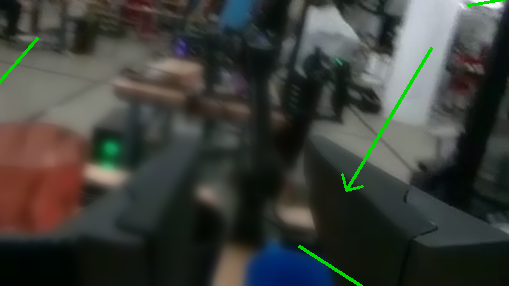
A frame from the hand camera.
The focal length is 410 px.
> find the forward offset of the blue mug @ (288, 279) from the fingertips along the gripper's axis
165 millimetres
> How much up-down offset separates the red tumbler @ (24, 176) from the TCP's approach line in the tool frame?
95 millimetres down
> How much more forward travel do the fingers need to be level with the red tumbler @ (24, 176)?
135 millimetres
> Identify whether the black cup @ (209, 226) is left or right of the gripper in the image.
left
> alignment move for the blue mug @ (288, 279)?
45 millimetres right / 212 millimetres down
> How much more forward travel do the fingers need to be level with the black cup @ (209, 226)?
160 millimetres
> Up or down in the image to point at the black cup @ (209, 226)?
down
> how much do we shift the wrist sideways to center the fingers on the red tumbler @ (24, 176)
143 millimetres left
